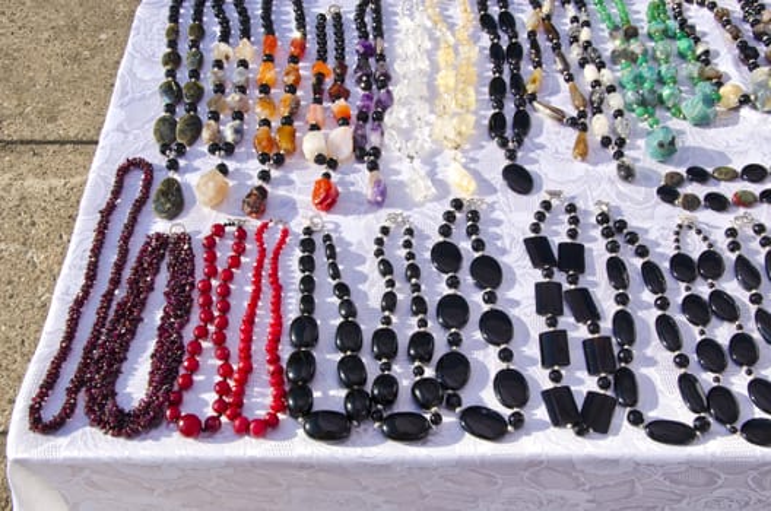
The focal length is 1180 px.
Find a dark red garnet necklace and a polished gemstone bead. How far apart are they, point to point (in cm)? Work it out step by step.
Dark red garnet necklace: pixel (82, 301), depth: about 115.7 cm
Polished gemstone bead: pixel (670, 432), depth: about 107.2 cm
Difference in the image plane: about 56.9 cm
Depth difference = 115.7 - 107.2 = 8.5 cm
Distance = sqrt(difference in the image plane^2 + depth difference^2) = sqrt(56.9^2 + 8.5^2) = 57.5 cm
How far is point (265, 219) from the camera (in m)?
1.262
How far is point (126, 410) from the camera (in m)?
1.079
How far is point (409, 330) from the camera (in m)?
1.167
